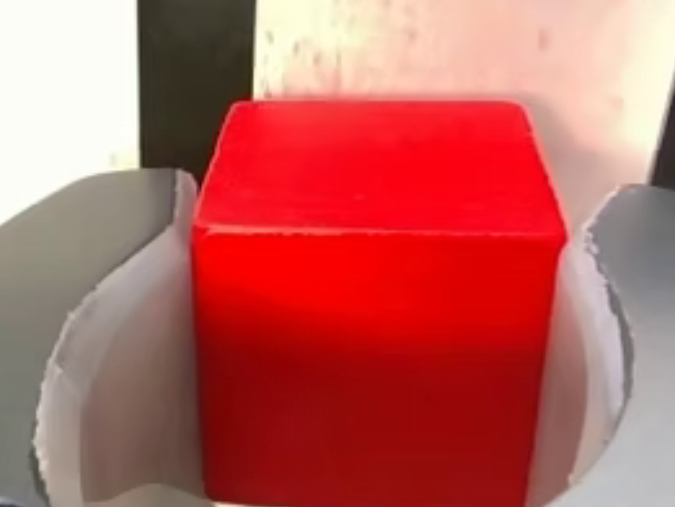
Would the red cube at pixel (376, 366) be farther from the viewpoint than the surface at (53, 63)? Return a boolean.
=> false
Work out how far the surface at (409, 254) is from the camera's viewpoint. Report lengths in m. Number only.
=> 0.107
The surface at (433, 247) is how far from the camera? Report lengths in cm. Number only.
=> 10.7
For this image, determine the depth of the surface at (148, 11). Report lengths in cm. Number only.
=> 15.1
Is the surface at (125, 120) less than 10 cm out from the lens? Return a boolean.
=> false
